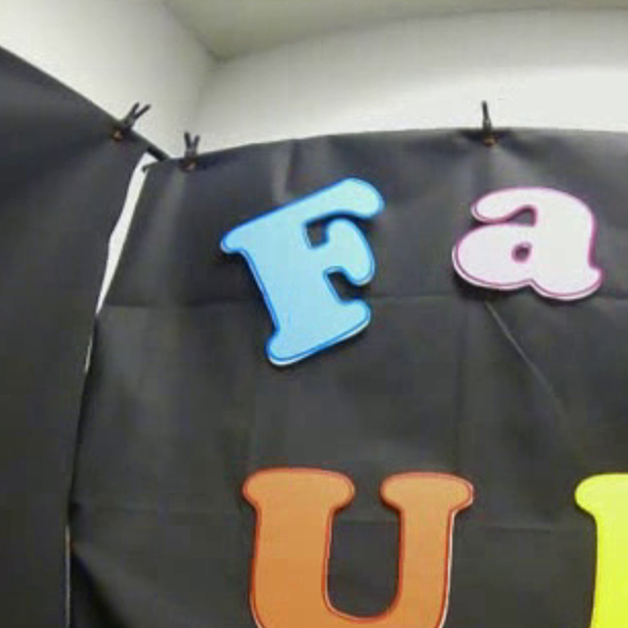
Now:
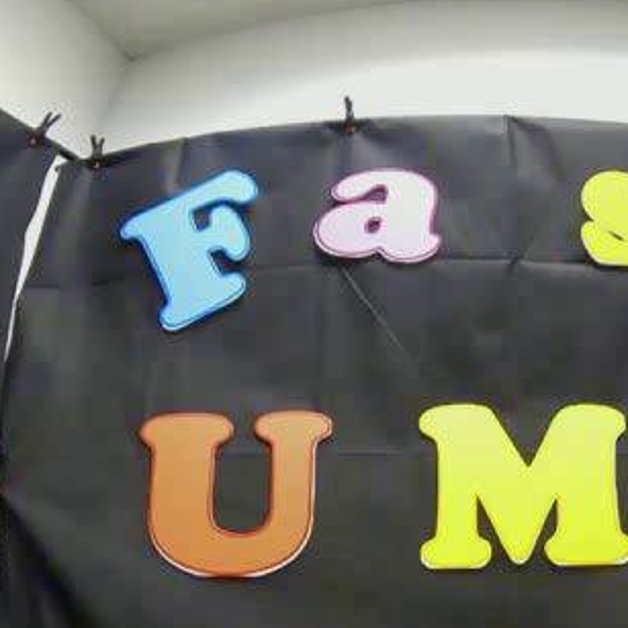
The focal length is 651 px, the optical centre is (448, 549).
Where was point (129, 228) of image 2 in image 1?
[231, 239]
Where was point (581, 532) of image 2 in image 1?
out of view
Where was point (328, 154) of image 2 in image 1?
[464, 166]
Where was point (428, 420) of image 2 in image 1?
[586, 491]
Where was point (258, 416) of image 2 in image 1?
[385, 476]
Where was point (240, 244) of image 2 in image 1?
[363, 266]
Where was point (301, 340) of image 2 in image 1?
[436, 387]
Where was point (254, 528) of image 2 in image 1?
[378, 612]
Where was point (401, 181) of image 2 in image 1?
[553, 202]
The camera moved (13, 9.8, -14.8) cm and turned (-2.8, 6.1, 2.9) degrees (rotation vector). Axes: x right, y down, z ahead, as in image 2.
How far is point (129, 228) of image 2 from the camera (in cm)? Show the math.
In image 1: (231, 239)
Lens distortion: too large to triangulate
Depth ≈ 102.4 cm
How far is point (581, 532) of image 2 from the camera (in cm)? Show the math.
In image 1: out of view, so can't triangulate
Depth ≈ 106.5 cm
